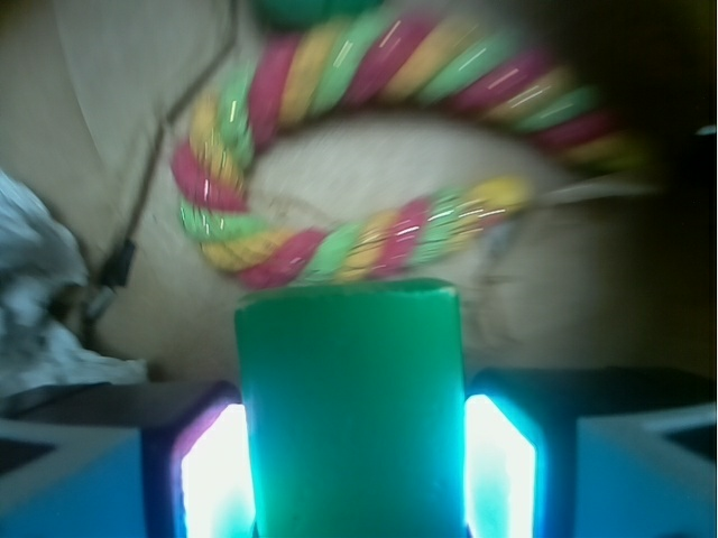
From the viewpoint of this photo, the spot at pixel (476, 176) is 118 mm away.
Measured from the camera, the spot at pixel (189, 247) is 115 mm away.
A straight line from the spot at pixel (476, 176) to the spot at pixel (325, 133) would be 50 mm long.
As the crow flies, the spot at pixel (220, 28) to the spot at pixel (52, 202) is 76 mm.
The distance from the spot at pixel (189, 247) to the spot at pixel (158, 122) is 40 mm.
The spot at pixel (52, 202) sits 111 mm from the camera.
